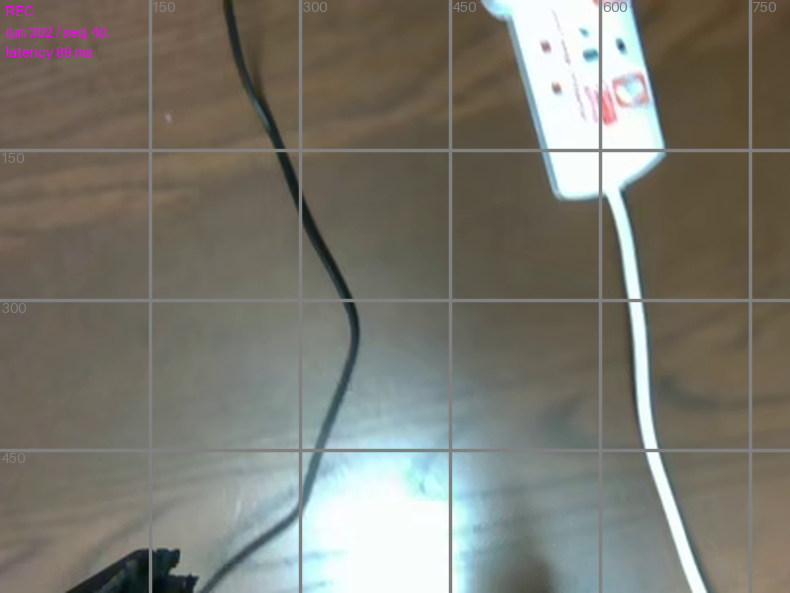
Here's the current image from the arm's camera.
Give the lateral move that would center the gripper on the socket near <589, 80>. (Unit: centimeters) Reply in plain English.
To be in line with the socket near <589, 80>, the fingertips should slide 6.4 centimeters to the right.
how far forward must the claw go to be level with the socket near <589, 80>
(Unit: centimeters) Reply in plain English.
For the fingertips to be even with the socket near <589, 80>, the arm must advance 30.0 centimeters.
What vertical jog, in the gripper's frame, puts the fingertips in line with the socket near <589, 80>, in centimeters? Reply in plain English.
In the wrist camera image, the vertical offset of the socket near <589, 80> from the gripper's pointing line is 6.1 centimeters up.
